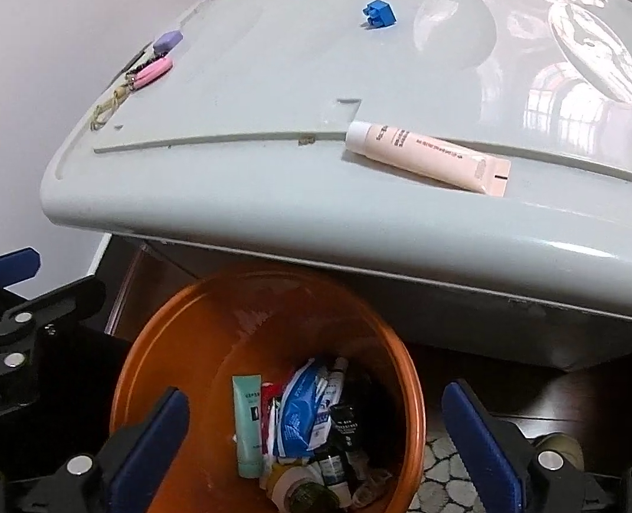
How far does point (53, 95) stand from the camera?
48.6cm

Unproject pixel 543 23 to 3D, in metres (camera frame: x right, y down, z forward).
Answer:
(0.177, -0.190, 0.201)

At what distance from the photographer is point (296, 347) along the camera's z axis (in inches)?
15.08

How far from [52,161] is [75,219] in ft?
0.361

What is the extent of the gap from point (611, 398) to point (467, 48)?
428mm

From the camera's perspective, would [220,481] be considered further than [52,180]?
Yes

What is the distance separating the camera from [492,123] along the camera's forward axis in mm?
156

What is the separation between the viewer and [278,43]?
0.265 m

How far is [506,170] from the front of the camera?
139 millimetres

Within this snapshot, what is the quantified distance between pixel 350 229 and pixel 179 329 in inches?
7.75

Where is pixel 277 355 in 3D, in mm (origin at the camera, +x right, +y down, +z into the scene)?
(-43, 107, 385)

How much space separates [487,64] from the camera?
18.4 cm

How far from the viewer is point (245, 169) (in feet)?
0.605

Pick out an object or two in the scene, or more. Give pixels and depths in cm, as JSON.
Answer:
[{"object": "teal tube", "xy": [248, 427], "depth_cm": 35.6}, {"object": "pink tube", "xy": [425, 156], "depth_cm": 15.2}, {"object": "blue packet", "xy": [301, 410], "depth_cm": 34.9}, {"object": "orange bin", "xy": [195, 333], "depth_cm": 30.5}, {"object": "blue brick", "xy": [379, 16], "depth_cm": 23.6}]

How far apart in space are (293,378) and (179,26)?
18.45 inches

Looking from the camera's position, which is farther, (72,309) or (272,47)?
(272,47)

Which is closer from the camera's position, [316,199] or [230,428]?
[316,199]

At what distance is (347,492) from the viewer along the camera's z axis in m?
0.308
